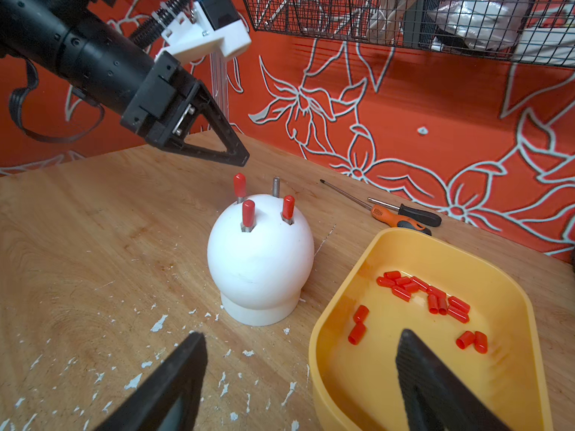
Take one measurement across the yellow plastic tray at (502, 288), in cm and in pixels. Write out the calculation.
Actual size ≈ 21.0 cm
Opposite edges: (313, 329), (536, 329)
Size in pixels = 536 − 313 = 223 px
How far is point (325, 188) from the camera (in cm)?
57.0
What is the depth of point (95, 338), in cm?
25.4
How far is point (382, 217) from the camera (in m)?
0.469
